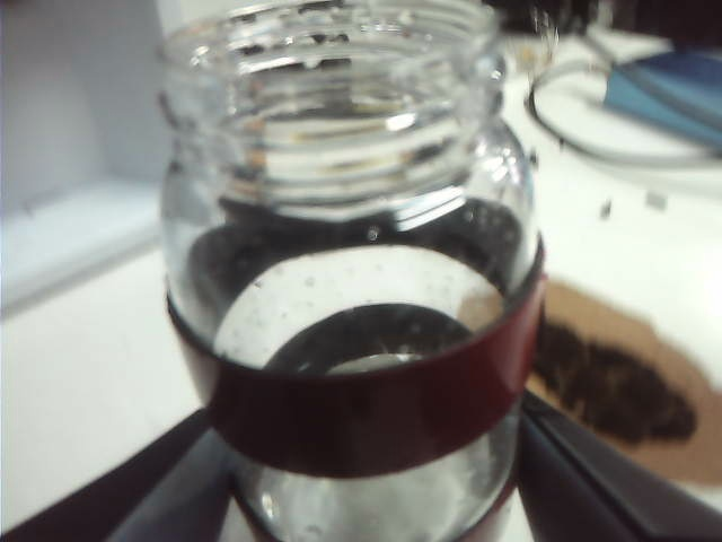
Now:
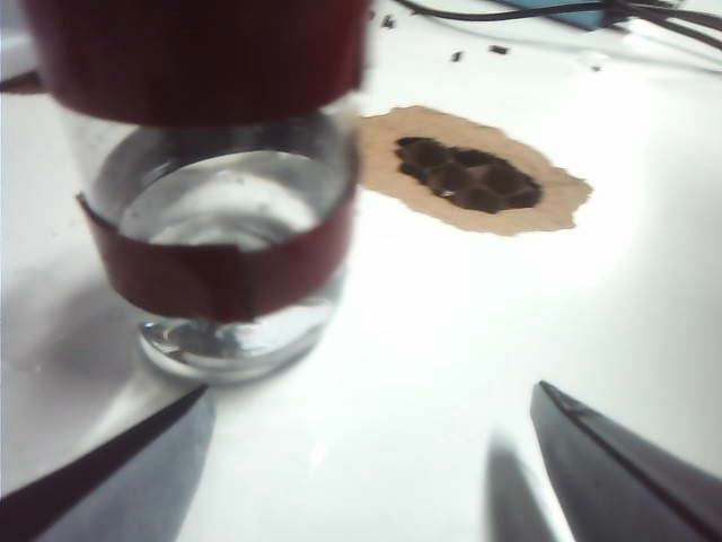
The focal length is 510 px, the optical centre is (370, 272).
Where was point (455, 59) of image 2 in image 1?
[604, 214]
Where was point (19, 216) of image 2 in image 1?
[175, 383]
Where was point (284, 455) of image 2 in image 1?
out of view
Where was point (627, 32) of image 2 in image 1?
out of view
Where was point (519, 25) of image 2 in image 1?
[681, 162]
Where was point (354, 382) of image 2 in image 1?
out of view
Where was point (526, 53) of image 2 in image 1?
[687, 204]
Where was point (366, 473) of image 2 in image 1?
out of view
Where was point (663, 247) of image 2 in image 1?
out of view
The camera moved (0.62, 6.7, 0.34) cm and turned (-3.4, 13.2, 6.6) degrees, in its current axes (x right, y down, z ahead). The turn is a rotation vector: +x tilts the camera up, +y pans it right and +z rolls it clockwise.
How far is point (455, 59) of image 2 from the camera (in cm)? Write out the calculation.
Match in image 1: (604, 214)
Lens distortion: small
Without the rotation = (604, 214) rotated by (3.4, -13.2, -6.6) degrees = (466, 170)
Shift in y = 170 - 59 = 111 px
Pixels from centre = 170 - 272 = -102 px
Depth = (focal length * move down - pixels from centre * move ahead) / shift = (510 * 6.7 - (-102) * 0.34) / 111 = (3417 - (-34.68)) / 111 = 3451.68 / 111 = 31.1 cm
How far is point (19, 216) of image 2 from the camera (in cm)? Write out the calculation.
Match in image 1: (175, 383)
Lens distortion: small
Without the rotation = (175, 383) rotated by (3.4, -13.2, -6.6) degrees = (43, 394)
Shift in y = 394 - 216 = 178 px
Pixels from centre = 394 - 272 = 122 px
Depth = (focal length * move down - pixels from centre * move ahead) / shift = (510 * 6.7 - 122 * 0.34) / 178 = (3417 - 41.48) / 178 = 3375.52 / 178 = 19.0 cm
